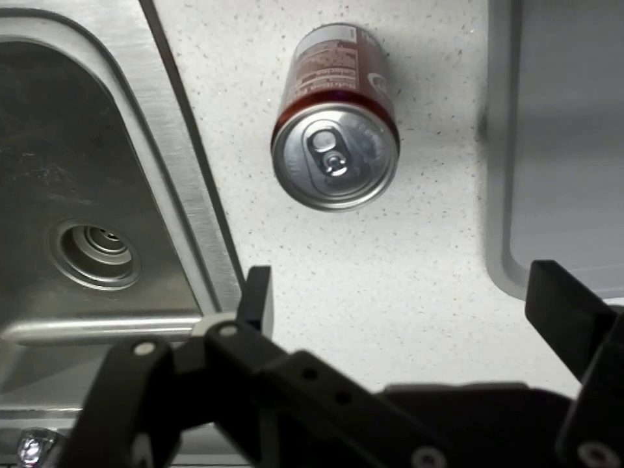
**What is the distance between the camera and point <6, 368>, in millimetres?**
615mm.

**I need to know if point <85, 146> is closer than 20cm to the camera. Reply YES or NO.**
NO.

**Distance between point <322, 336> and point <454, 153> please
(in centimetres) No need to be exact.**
22cm.

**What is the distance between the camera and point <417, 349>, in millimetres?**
452mm.

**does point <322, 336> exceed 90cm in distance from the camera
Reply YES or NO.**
NO.

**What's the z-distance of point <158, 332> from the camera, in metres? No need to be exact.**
0.62m.

